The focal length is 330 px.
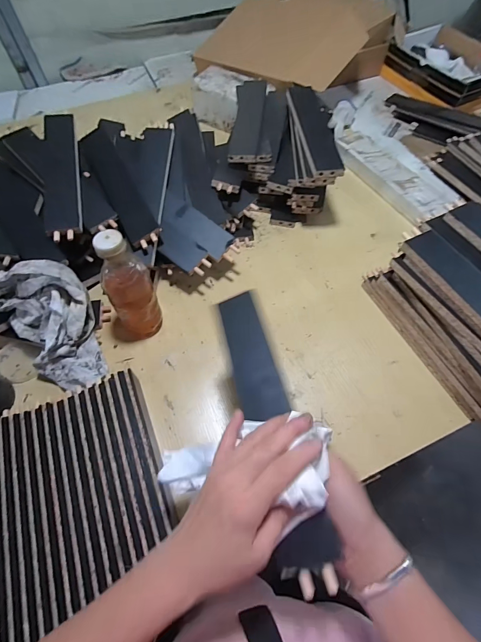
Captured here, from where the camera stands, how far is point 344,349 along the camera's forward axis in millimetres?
588

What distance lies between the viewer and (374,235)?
2.369 ft

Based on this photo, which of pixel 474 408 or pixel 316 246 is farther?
pixel 316 246

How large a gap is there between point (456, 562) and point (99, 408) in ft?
4.69

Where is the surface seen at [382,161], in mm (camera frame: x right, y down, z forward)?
(337, -377, 790)

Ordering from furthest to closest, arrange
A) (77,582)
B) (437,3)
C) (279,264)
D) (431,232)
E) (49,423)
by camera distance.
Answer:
(437,3) → (279,264) → (431,232) → (49,423) → (77,582)

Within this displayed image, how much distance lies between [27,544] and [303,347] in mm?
467

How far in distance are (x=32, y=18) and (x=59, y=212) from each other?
84.3 cm

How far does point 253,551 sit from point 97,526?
9.85 inches

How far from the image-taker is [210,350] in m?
0.58

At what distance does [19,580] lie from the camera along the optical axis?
0.38 meters

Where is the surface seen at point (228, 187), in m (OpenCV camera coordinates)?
(-0.022, -0.259, 0.648)

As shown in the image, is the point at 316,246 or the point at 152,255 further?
the point at 316,246

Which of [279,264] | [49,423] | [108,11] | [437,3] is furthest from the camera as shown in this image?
[437,3]

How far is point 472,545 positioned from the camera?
121.4 centimetres

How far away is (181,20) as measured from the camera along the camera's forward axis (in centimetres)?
111.1

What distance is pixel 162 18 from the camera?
109.4 cm

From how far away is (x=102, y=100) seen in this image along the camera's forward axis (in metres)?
1.07

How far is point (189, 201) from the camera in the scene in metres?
0.68

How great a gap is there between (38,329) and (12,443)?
7.05 inches

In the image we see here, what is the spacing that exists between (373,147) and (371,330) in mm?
496

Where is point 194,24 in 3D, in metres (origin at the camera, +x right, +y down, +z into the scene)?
(-0.154, -1.000, 1.129)

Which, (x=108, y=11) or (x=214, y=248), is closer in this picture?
(x=214, y=248)
